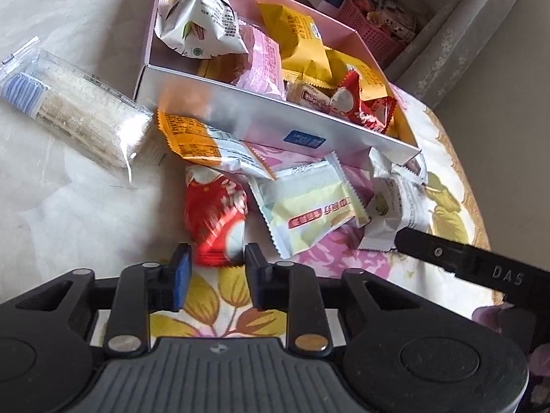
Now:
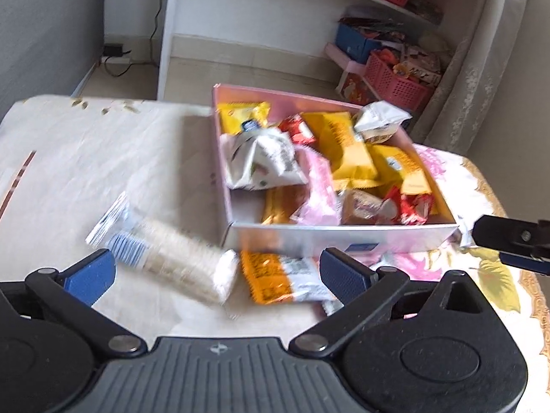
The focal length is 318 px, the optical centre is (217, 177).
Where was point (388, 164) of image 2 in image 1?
[347, 69]
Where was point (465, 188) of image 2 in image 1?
[427, 132]
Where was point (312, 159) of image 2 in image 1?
[260, 36]
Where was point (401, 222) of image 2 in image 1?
[357, 118]
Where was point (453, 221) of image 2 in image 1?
[414, 143]
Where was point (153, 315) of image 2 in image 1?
[38, 172]
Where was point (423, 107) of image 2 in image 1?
[390, 61]
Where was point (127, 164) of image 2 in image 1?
[54, 20]
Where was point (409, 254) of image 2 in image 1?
[359, 170]
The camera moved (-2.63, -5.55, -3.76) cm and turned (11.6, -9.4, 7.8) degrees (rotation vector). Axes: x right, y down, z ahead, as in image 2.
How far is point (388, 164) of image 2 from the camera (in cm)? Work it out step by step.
Same point in image 1: (347, 69)
Lens distortion: too large to triangulate
Depth by eye ≈ 31.0 cm
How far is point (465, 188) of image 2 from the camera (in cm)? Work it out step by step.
Same point in image 1: (427, 132)
Lens distortion: too large to triangulate
Depth by eye ≈ 39.2 cm
